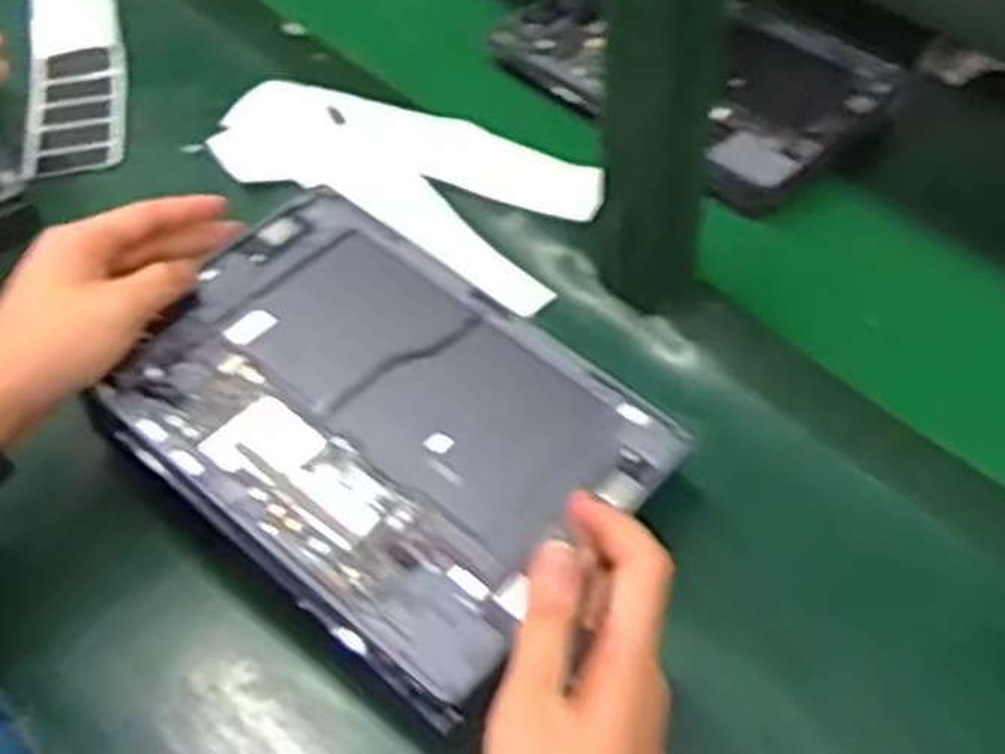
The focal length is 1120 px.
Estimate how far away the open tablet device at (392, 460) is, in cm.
52.2
